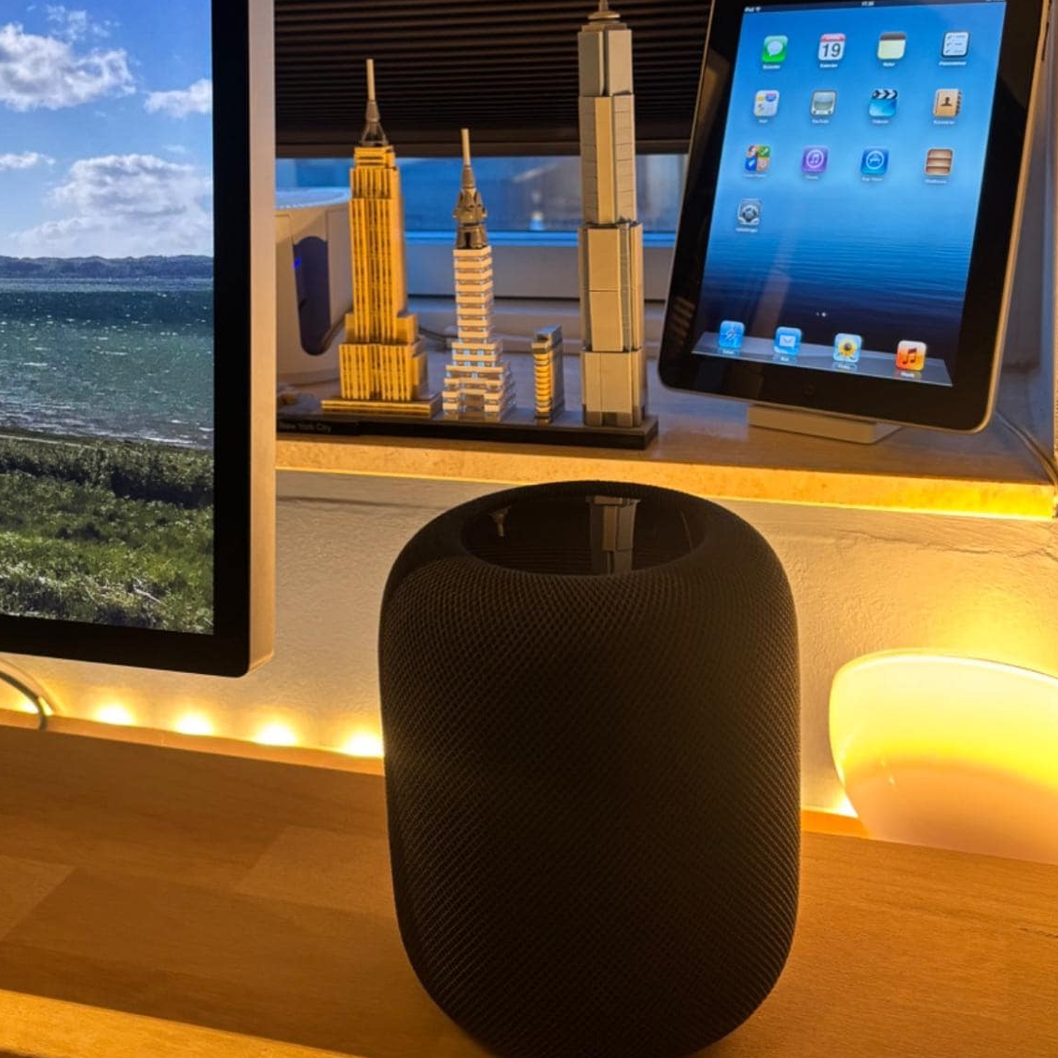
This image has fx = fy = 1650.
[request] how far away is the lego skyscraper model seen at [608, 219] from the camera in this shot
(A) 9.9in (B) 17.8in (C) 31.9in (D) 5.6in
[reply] C
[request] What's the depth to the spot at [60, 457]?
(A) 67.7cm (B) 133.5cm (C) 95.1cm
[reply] A
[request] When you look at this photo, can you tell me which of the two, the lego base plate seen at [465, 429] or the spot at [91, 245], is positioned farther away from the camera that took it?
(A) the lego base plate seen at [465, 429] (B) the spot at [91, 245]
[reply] A
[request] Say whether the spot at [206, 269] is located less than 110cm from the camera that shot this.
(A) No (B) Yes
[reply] B
